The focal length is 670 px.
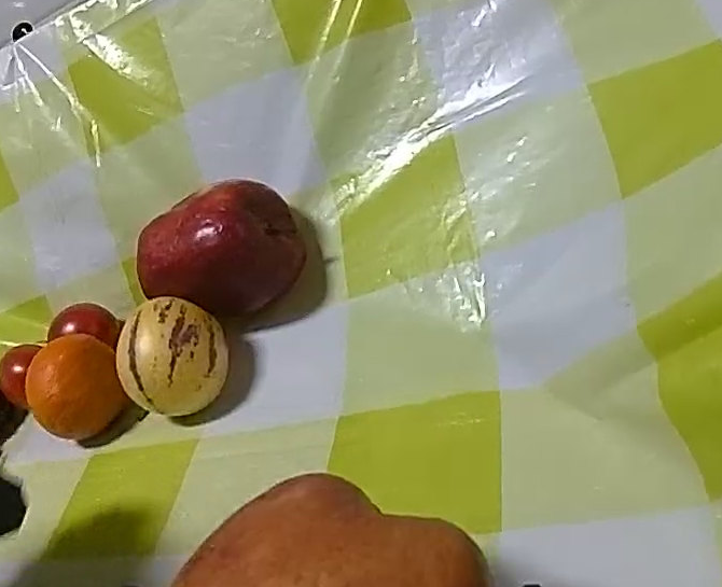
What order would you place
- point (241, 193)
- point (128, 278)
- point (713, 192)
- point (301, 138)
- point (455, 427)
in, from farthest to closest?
1. point (128, 278)
2. point (301, 138)
3. point (241, 193)
4. point (455, 427)
5. point (713, 192)

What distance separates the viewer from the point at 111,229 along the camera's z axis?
316 mm

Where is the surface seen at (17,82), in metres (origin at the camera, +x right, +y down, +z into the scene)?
(-0.182, -0.124, 0.318)

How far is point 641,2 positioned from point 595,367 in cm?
15.1

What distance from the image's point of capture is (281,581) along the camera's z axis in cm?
9.1

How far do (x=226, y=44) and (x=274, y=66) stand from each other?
27mm

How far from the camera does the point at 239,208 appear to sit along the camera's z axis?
0.823 feet

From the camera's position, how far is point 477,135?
25.4 cm

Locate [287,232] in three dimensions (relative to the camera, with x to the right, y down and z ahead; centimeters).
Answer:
(-2.9, -2.5, 26.1)

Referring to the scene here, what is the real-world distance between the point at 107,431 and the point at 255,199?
11.8 centimetres

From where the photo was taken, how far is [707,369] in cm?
15.0

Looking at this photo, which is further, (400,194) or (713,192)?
(400,194)

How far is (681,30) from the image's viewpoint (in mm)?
218

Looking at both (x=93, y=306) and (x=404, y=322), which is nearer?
(x=404, y=322)

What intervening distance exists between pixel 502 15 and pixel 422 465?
0.18 meters

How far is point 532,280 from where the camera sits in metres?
0.22

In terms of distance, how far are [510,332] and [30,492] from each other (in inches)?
8.16

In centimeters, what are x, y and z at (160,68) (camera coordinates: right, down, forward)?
(-9.3, -11.2, 29.8)

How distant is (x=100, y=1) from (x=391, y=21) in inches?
5.92

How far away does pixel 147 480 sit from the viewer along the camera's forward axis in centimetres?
23.1

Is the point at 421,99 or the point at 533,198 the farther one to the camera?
the point at 421,99

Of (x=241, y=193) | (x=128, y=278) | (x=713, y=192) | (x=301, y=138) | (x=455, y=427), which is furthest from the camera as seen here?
(x=128, y=278)

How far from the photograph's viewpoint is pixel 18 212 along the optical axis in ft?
1.09
